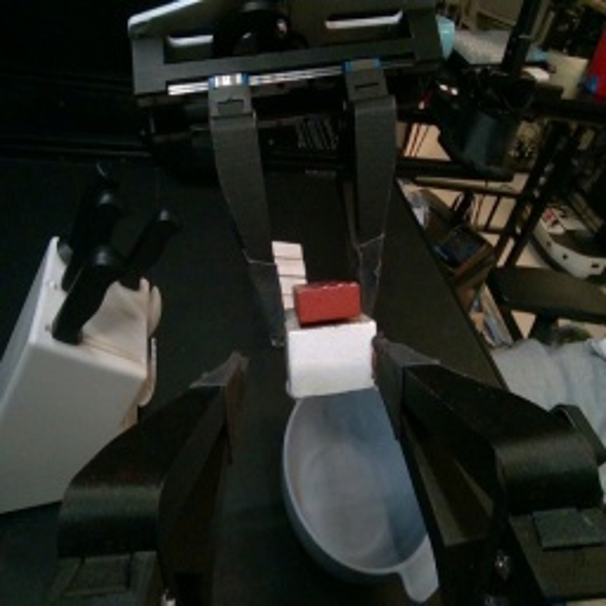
Depth reading at point (415, 559)?

Roughly 252 mm.

How far is point (479, 169) from where the picture was taken?

Depth: 732 mm.

For this image, determine the depth of point (287, 204).

Maybe 591 mm.

Estimate the camera's range to point (74, 557).

Estimated at 68 mm.

What's the range from the camera to point (112, 372)?

Its depth is about 229 mm.

From where this photo was taken, how far away is point (578, 458)?

Depth: 73 mm.

depth from camera for point (313, 491)

316 mm or so.

